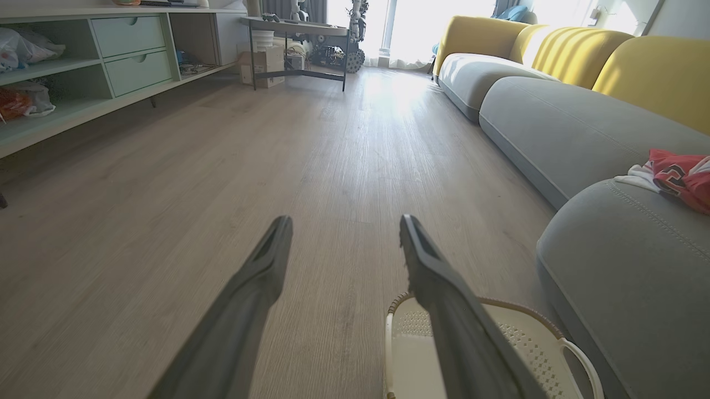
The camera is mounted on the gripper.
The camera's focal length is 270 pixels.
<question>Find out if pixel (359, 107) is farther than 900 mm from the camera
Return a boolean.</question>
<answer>True</answer>
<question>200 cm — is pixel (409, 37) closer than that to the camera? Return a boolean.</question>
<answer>False</answer>
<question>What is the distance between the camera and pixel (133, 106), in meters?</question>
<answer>Approximately 1.616 m</answer>
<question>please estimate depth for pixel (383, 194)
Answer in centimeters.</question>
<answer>Approximately 103.9 cm</answer>
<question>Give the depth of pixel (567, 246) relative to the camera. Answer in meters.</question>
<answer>Approximately 0.572 m</answer>
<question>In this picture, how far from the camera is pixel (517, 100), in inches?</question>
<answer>Approximately 52.0 in</answer>
